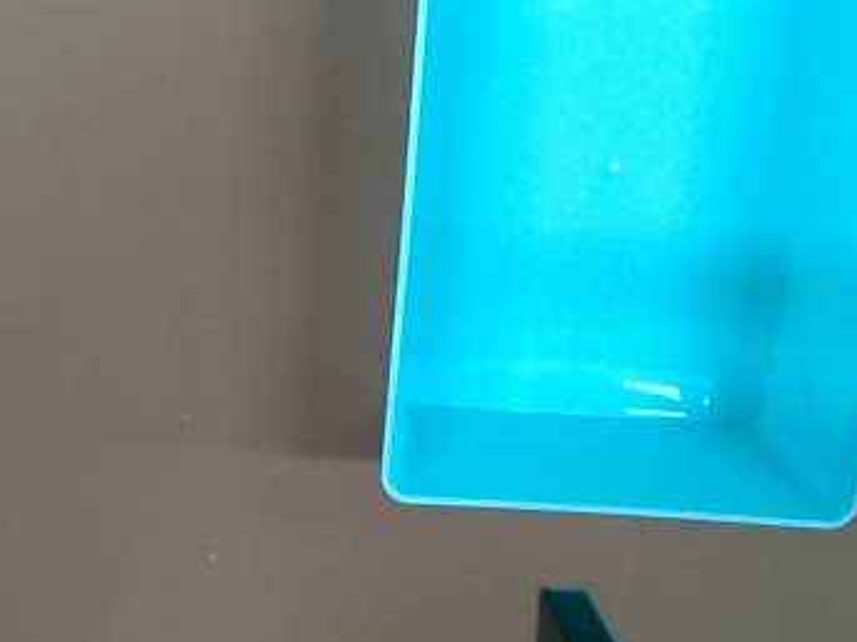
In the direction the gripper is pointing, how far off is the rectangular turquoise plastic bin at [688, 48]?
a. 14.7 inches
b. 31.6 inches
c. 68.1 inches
a. 14.7 inches
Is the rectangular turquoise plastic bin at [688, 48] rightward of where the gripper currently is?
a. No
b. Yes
b. Yes
